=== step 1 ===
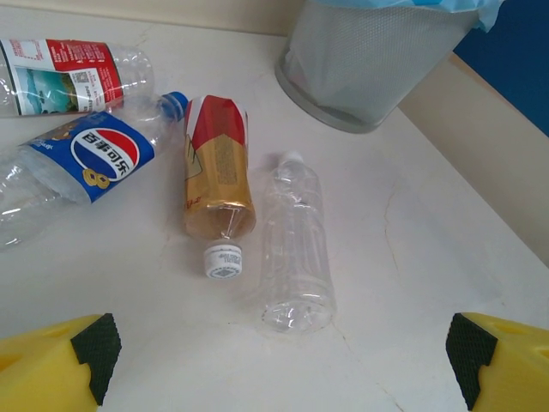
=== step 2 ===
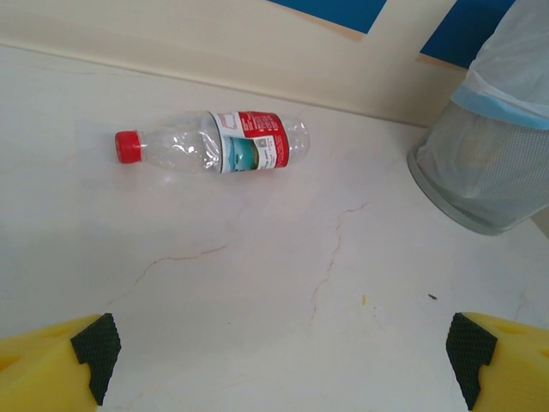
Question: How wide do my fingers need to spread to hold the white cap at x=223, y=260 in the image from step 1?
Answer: 29 mm

